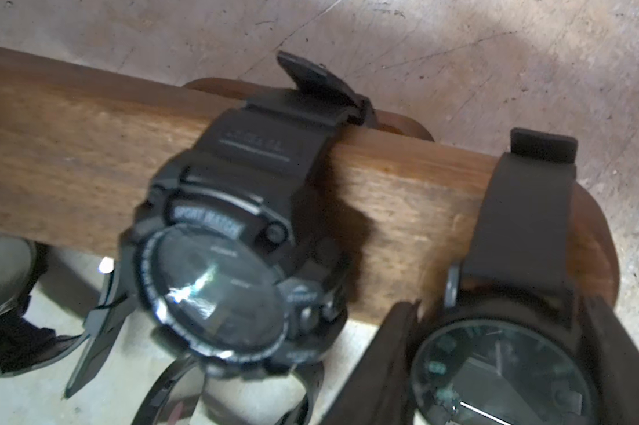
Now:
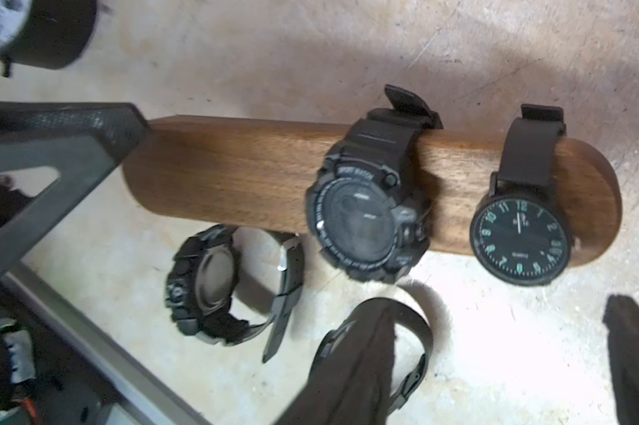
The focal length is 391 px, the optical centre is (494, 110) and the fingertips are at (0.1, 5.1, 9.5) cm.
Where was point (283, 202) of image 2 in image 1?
[73, 209]
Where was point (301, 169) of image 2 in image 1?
[105, 161]
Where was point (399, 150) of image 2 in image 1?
[297, 174]
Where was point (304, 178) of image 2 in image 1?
[110, 176]
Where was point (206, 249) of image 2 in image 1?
out of view
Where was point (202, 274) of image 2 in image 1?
out of view
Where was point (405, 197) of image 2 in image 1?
[303, 260]
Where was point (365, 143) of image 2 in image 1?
[233, 159]
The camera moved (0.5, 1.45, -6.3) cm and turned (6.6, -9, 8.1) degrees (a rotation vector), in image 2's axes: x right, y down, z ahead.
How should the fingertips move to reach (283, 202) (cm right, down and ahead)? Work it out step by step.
Match in image 1: (73, 209)
Lens distortion: small
Without the rotation = (73, 209) rotated by (-6.6, 9, -8.1) degrees = (192, 291)
Shift in x = 192 − 283 = -91 px
Pixels from centre = 192 − 494 = -302 px
Depth = (focal length × move right − pixels from centre × move ahead) ÷ shift = (391 × 0.5 − (-302) × (-6.3)) ÷ (-91) = (195.5 − 1902.6) ÷ (-91) = -1707.1 ÷ (-91) = 18.8 cm
Right of the camera ≈ -10.3 cm
Down from the camera ≈ 4.1 cm
Offset = (right, down, depth) − fingertips = (-10.3, 4.1, 18.8) − (0.1, 5.1, 9.5) = (-10.4, -1.0, 9.3) cm
Between the fingers? no
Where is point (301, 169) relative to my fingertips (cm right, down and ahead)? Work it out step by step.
Match in image 1: (105, 161)
Lens distortion: small
Without the rotation = (105, 161) rotated by (-6.6, 9, -8.1) degrees = (215, 244)
Shift in x = 215 − 301 = -86 px
Pixels from centre = 215 − 494 = -279 px
Depth = (focal length × move right − pixels from centre × move ahead) ÷ shift = (391 × 0.5 − (-279) × (-6.3)) ÷ (-86) = (195.5 − 1757.7) ÷ (-86) = -1562.2 ÷ (-86) = 18.2 cm
Right of the camera ≈ -9.0 cm
Down from the camera ≈ 2.5 cm
Offset = (right, down, depth) − fingertips = (-9.0, 2.5, 18.2) − (0.1, 5.1, 9.5) = (-9.1, -2.6, 8.7) cm
Between the fingers? no
